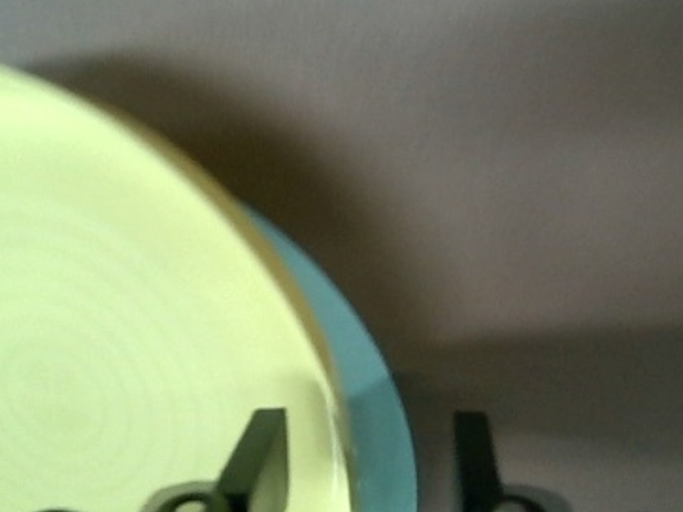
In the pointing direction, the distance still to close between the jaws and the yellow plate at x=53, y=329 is 3.1 centimetres.
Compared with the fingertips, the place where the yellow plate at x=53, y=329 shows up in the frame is higher.
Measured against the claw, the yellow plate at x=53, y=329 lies left.
